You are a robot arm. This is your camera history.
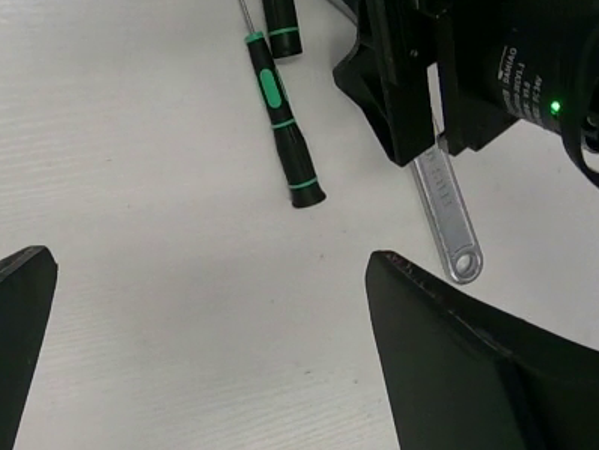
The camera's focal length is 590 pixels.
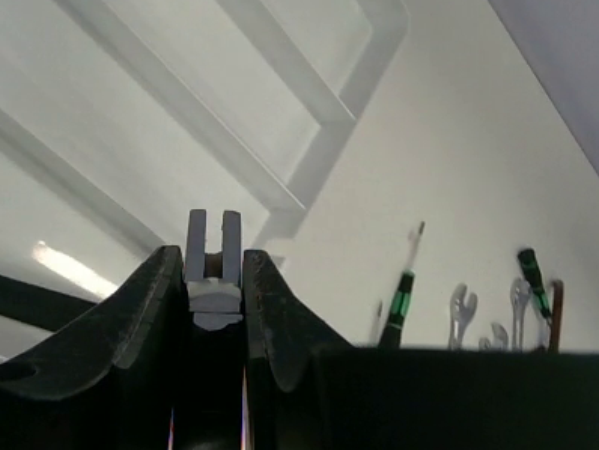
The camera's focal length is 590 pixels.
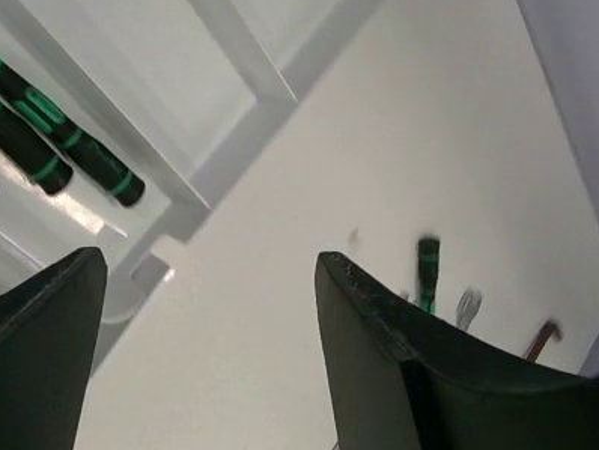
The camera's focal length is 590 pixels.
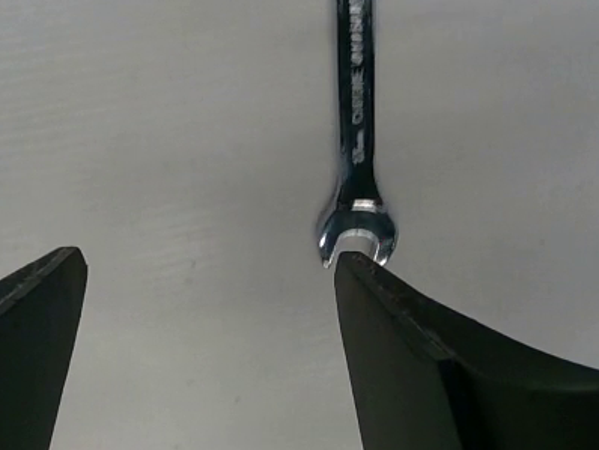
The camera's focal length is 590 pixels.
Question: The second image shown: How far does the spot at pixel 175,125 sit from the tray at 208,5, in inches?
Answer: 3.2 inches

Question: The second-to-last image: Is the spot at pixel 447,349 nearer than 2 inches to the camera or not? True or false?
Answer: False

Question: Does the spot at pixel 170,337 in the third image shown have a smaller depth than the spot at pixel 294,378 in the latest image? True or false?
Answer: False

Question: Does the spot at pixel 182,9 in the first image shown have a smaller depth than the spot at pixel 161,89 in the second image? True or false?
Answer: True

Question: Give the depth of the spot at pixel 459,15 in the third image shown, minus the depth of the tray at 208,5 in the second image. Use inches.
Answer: 3.9 inches

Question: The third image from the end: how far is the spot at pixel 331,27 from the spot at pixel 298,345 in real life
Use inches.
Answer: 15.6 inches

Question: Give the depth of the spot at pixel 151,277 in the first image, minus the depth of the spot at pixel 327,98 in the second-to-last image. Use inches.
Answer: -3.3 inches

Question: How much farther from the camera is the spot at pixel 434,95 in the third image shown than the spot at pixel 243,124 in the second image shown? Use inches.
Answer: 3.0 inches

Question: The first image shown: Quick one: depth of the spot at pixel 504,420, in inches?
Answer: 3.2 inches

